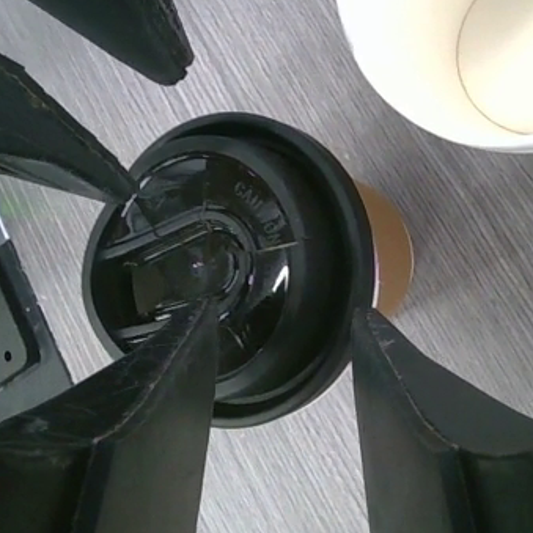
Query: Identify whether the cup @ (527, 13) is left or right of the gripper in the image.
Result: right
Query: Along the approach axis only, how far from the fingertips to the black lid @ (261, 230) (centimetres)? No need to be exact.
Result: 2
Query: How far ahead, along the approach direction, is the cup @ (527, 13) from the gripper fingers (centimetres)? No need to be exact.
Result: 11
